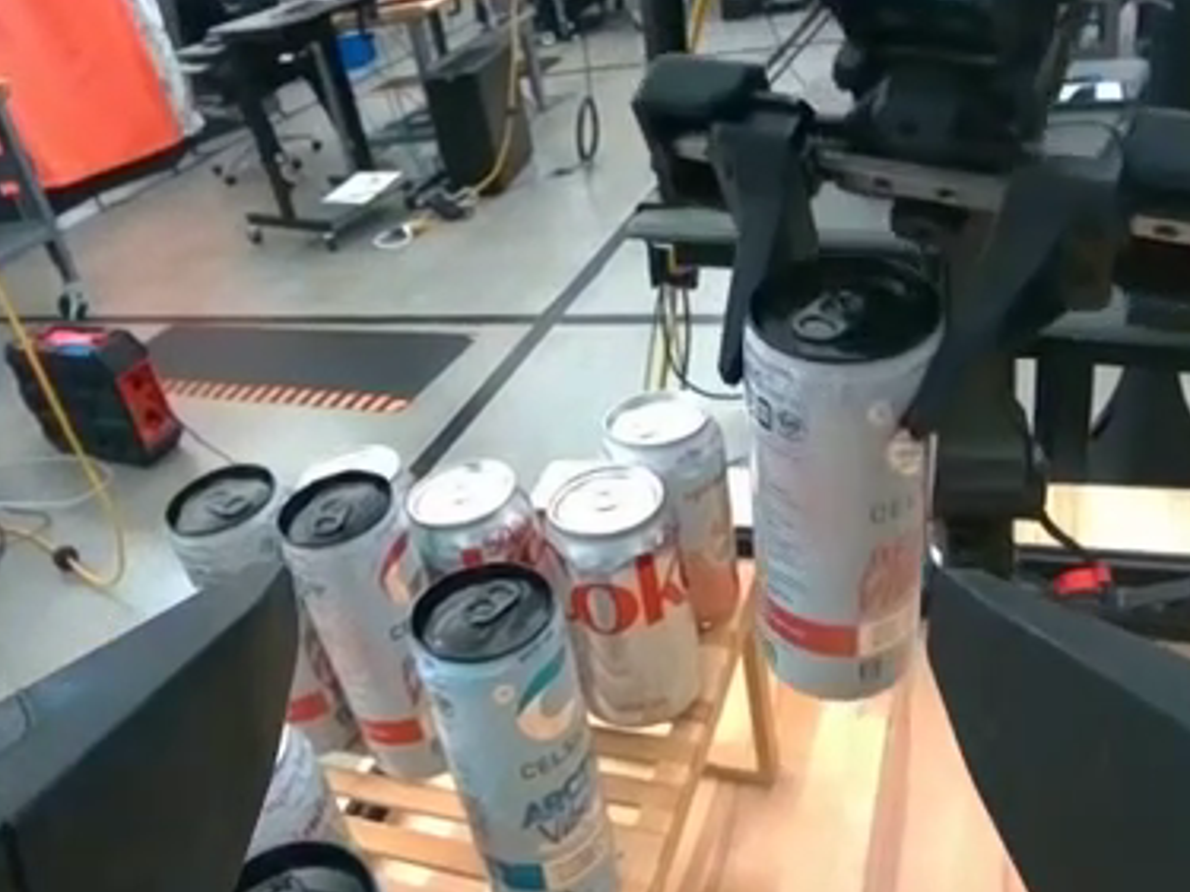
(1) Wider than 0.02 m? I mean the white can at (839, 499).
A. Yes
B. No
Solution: A. Yes
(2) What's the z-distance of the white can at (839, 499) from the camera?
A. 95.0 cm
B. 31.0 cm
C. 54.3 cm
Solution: B. 31.0 cm
